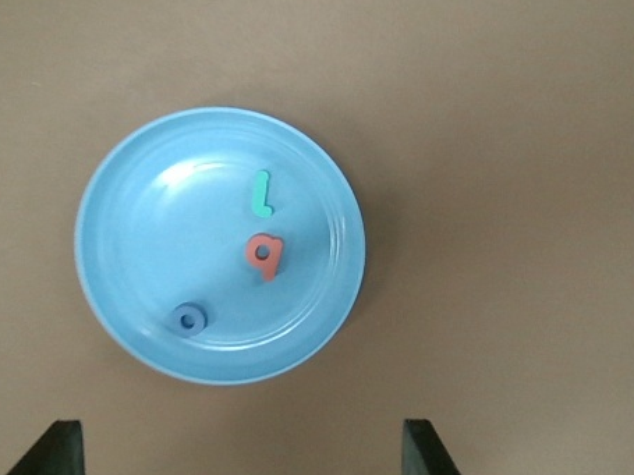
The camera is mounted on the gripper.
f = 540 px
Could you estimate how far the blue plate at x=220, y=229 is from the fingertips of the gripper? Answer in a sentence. The Euclidean distance from the gripper fingertips to the blue plate at x=220, y=229 is 22.8 cm.
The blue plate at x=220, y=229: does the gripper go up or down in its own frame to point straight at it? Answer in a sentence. In the gripper's own frame, the vertical direction toward the blue plate at x=220, y=229 is up.
